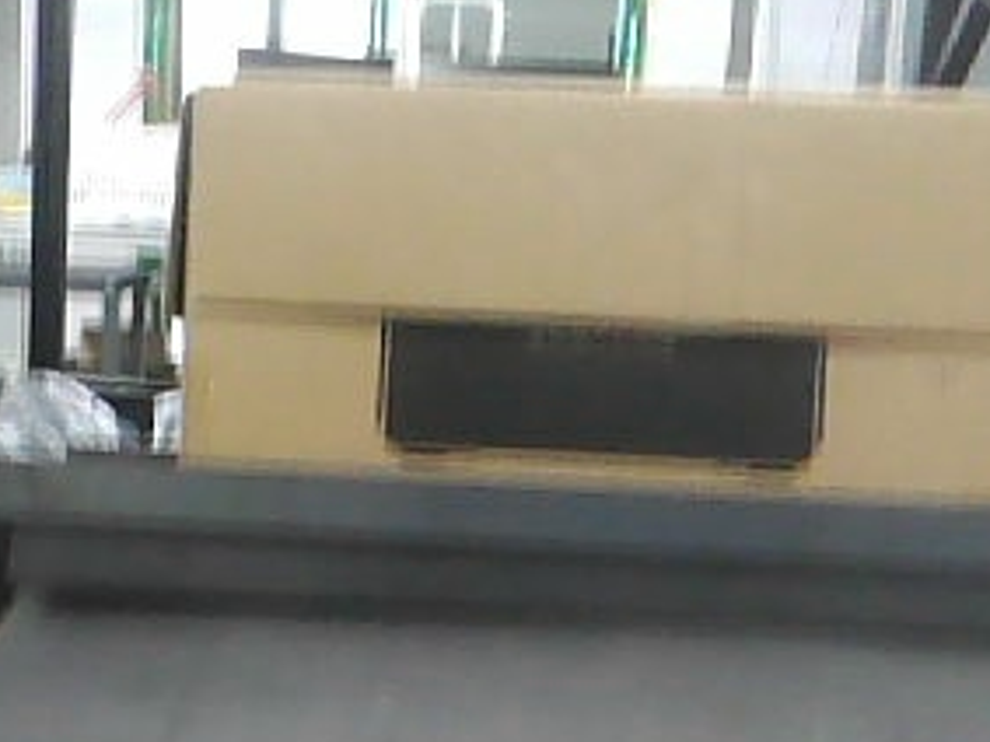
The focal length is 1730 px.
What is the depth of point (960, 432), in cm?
96.8
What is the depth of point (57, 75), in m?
1.698
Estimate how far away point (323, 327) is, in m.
0.983
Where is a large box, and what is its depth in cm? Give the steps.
Position in the image: (690, 292)
Edges: (603, 478), (617, 97)
Span in the image = √((617 - 603)² + (478 - 97)²) = 381 px
Real span ≈ 21.2 cm
Depth = focal length × real span / span in the image = 1730 × 21.2 / 381 = 96.3 cm
